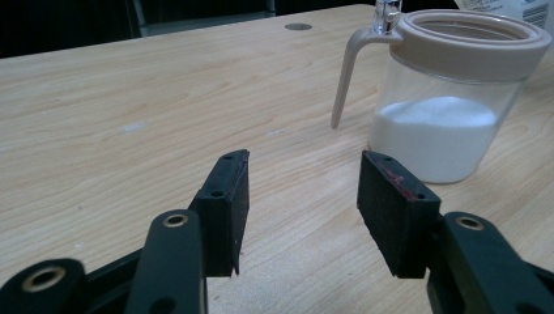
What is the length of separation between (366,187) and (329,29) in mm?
465

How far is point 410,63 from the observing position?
16.1 centimetres

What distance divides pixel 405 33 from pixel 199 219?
153mm

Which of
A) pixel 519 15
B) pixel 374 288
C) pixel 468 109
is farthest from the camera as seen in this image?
pixel 519 15

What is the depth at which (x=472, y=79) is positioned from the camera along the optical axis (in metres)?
0.146

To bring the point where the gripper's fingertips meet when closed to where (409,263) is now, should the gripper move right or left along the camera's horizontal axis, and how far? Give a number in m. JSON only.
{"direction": "right", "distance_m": 0.026}

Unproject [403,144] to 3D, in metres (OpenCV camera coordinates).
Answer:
(0.084, -0.009, 0.189)

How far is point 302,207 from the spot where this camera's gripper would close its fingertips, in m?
0.070

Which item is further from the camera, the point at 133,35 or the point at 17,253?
the point at 133,35

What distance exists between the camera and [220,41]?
442mm

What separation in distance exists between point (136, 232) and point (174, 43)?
0.351 meters

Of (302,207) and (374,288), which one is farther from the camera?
(302,207)

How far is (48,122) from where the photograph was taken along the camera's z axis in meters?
0.258

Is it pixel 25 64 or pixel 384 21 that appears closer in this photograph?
pixel 384 21

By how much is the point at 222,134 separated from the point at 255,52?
203 millimetres

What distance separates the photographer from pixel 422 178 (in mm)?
194

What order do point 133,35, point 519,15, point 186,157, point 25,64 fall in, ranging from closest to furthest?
point 186,157 < point 519,15 < point 25,64 < point 133,35

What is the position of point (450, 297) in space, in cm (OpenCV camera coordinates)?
(3.8, 3.1, 6.3)

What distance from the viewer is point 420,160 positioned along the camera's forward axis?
187mm

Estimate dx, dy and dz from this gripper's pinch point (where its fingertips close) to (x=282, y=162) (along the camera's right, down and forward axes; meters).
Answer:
(-0.005, -0.003, 0.100)

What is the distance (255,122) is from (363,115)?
0.332 ft

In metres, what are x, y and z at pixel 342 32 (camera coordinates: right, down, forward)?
(0.111, -0.213, 0.480)

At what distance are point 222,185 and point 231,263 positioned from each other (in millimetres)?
22

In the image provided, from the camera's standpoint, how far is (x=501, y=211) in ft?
0.577

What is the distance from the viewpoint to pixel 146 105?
0.926ft

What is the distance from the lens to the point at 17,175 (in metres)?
0.203

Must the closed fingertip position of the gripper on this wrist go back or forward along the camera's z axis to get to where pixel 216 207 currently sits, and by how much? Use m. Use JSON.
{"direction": "back", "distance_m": 0.042}
